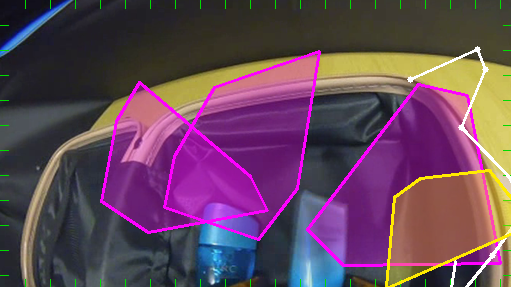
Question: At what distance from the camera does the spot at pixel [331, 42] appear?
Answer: ~29.5 cm

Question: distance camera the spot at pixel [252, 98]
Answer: ~19.2 cm

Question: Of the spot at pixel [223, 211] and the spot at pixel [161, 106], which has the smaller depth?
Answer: The spot at pixel [223, 211]

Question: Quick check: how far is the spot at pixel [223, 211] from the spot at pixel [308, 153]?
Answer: ~8.7 cm

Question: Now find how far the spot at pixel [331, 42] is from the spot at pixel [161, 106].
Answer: ~28.3 cm

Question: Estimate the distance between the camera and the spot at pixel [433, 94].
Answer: ~13.2 cm

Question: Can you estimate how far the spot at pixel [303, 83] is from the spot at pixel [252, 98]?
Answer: ~4.2 cm

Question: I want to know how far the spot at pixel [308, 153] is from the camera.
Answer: ~18.9 cm

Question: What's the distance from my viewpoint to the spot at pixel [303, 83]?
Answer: ~17.8 cm

